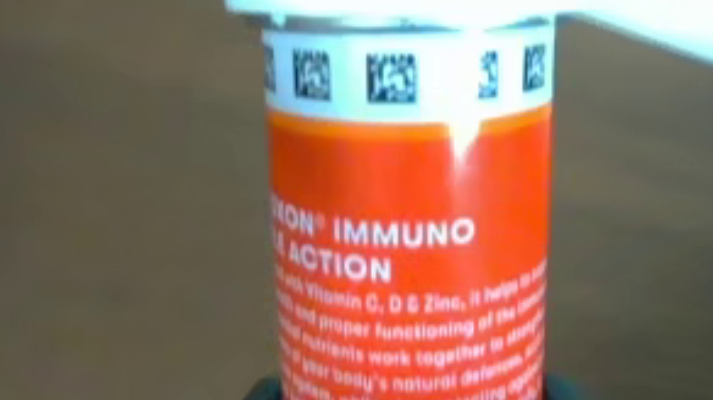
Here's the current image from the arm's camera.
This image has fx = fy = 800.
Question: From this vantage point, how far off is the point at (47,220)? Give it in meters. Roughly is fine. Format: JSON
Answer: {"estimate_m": 0.33}

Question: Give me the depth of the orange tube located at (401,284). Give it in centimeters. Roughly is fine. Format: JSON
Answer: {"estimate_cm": 7}

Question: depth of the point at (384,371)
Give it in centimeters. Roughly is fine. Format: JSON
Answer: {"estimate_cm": 8}

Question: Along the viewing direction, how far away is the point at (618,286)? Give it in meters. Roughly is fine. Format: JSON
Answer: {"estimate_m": 0.40}

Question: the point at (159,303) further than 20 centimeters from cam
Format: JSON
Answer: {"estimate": true}

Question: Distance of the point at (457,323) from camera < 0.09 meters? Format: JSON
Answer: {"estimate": true}

